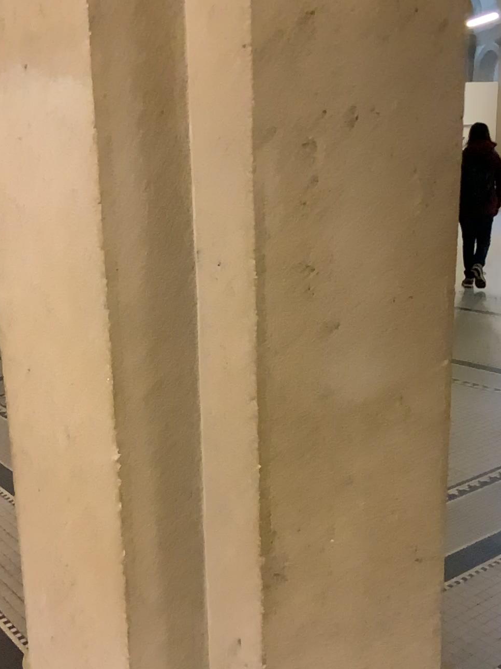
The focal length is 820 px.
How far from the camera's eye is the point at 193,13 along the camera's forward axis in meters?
1.41

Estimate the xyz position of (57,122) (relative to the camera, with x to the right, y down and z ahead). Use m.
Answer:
(-0.34, -0.38, 1.46)

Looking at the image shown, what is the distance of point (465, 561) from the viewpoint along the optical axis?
3.18 m

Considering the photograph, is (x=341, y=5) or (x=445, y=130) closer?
(x=341, y=5)

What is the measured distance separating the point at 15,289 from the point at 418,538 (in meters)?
1.02

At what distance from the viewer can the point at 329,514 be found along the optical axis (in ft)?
5.19

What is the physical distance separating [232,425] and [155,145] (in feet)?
1.69

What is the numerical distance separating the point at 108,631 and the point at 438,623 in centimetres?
148

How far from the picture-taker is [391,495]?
172 cm

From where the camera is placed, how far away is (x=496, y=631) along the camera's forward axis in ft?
8.83

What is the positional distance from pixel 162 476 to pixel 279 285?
444mm

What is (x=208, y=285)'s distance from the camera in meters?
1.47

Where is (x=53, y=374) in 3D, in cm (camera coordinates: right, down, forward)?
(-40, 8, 165)

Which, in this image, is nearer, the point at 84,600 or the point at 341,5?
the point at 341,5

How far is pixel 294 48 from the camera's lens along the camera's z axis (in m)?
1.36

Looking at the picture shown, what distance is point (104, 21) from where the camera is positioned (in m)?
1.35

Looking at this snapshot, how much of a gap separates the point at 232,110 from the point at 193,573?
0.89 metres

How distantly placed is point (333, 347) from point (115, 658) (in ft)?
2.48

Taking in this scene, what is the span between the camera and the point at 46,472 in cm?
176

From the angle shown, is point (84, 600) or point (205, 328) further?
point (84, 600)

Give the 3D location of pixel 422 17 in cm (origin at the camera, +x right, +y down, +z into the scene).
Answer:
(32, -58, 153)
